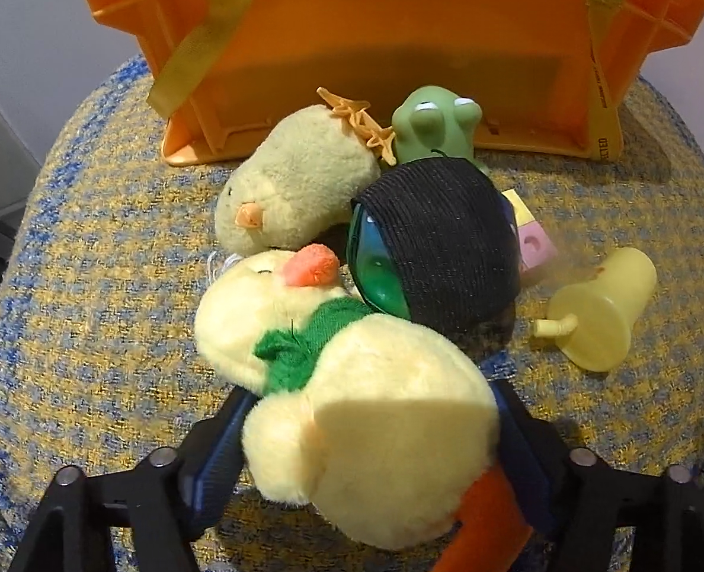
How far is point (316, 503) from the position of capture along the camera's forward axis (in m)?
0.08

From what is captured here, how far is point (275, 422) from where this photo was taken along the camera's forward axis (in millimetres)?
84

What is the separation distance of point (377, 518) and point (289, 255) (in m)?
0.08

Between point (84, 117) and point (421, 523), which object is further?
point (84, 117)

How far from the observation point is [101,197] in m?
0.18

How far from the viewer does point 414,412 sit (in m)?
0.08

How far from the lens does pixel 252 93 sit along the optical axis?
0.16 metres

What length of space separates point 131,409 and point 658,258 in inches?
11.28

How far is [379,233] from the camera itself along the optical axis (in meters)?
0.10

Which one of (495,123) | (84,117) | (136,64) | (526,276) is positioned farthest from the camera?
(136,64)

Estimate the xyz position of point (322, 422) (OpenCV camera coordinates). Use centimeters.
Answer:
(-0.7, 3.3, 8.3)

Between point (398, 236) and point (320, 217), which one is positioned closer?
point (398, 236)

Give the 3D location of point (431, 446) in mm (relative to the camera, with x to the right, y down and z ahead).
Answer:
(19, 38, 80)

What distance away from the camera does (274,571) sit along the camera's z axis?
105 mm

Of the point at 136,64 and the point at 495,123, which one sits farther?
the point at 136,64

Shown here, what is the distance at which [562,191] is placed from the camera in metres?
0.18

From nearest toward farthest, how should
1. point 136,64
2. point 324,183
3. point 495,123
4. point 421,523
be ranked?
point 421,523
point 324,183
point 495,123
point 136,64

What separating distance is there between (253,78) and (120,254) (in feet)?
0.37

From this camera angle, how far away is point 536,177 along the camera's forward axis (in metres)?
0.18

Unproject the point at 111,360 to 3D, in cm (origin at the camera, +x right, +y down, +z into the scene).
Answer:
(-11.5, 3.5, 14.4)

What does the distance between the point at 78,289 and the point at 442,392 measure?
190 millimetres

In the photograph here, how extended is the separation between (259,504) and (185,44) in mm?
186

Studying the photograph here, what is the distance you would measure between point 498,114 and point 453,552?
20.3cm
